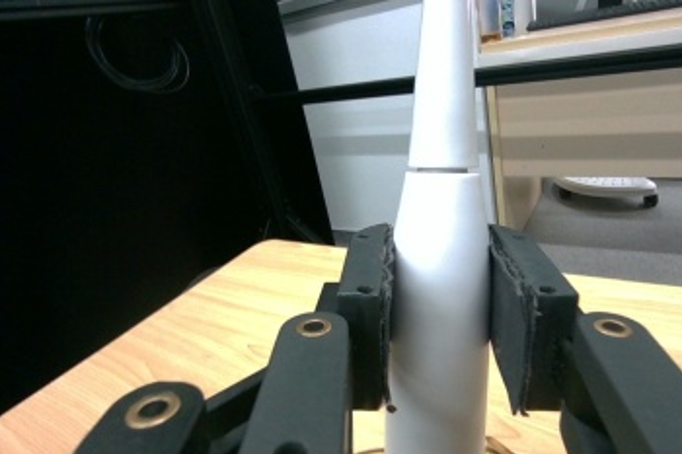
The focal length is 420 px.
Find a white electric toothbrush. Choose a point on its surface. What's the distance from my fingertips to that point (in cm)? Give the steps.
Where the fingertips would meet: pixel (433, 266), depth ≈ 11.2 cm
White electric toothbrush: pixel (443, 277), depth ≈ 9.3 cm
Ahead = object depth − fingertip depth = 9.3 − 11.2 = -1.9 cm
Right of the fingertips ≈ 0.1 cm
Down from the fingertips ≈ 0.1 cm
Straight-line distance = √(ahead² + right² + down²) = √((-1.9)² + 0.1² + 0.1²) = 1.9 cm
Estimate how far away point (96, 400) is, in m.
0.363
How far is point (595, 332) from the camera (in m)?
0.070
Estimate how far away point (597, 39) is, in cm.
99.4
